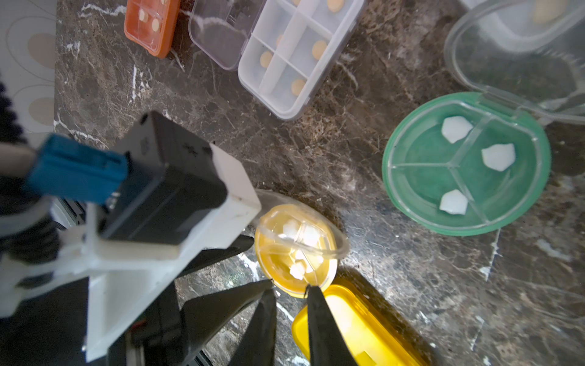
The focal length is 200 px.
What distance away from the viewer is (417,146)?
0.428 feet

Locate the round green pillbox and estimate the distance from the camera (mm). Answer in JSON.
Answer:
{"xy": [465, 164], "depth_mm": 122}

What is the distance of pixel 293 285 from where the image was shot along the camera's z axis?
0.572 feet

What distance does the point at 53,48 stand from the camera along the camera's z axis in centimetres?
36.4

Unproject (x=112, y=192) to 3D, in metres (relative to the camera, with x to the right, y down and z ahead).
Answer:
(-0.053, 0.003, 0.061)

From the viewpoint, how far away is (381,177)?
0.148 m

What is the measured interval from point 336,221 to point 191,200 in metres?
0.125

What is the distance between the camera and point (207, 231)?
7.8 centimetres

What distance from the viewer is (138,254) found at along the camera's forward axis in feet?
0.218

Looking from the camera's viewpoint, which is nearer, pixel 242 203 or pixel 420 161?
pixel 242 203

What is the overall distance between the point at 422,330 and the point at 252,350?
0.149 metres

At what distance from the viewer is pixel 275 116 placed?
17.8 cm

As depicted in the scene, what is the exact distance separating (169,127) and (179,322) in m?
0.089

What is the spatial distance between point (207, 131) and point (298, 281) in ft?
0.537

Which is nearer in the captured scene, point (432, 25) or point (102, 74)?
point (432, 25)

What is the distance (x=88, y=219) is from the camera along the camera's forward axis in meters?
0.062

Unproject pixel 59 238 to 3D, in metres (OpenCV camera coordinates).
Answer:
(-0.074, 0.017, 0.065)

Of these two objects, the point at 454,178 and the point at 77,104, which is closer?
the point at 454,178
